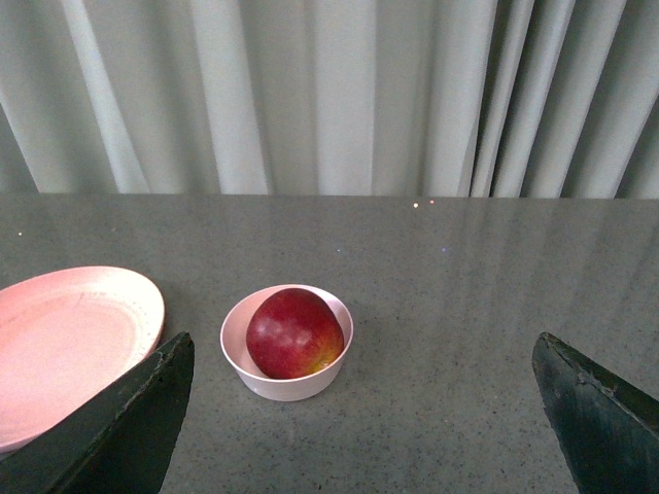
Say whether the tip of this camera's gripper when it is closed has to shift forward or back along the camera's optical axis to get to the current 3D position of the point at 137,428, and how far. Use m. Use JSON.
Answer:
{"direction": "back", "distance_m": 0.025}

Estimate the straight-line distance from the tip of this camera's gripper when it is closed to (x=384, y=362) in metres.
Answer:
0.32

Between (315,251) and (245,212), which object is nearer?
(315,251)

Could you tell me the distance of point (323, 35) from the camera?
22.76 inches

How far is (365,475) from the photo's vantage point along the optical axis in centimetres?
31.0

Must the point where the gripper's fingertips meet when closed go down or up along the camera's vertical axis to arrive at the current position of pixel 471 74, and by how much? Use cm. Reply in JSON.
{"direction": "up", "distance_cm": 26.9}

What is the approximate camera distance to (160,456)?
8.4cm

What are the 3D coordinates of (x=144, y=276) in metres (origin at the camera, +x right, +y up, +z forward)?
(-0.239, -0.031, 0.527)

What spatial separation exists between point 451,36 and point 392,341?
1.387 ft

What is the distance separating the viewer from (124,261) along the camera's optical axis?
0.56 meters

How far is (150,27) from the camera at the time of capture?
0.60 metres

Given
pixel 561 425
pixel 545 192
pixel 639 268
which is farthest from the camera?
pixel 545 192

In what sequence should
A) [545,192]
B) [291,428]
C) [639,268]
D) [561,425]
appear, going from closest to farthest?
1. [561,425]
2. [291,428]
3. [639,268]
4. [545,192]

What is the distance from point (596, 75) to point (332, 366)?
1.804 feet

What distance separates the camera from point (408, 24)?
0.57 metres

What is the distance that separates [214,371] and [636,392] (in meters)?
0.37

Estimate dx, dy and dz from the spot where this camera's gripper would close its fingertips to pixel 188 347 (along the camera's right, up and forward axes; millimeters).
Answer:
(-42, 0, -3)

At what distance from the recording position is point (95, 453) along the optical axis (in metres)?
0.06

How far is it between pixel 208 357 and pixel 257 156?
0.39m

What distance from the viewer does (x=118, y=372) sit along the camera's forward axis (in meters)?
0.39

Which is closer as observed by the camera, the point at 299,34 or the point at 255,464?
the point at 255,464

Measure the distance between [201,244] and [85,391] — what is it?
0.26 metres

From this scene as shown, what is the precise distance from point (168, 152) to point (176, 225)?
0.15m

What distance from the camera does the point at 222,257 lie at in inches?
22.19

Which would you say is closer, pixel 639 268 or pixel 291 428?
pixel 291 428

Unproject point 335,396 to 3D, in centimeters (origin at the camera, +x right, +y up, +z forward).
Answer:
(0.5, -13.1, 36.9)

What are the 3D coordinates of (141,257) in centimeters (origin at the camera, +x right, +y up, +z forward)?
(-26.1, -0.8, 56.5)
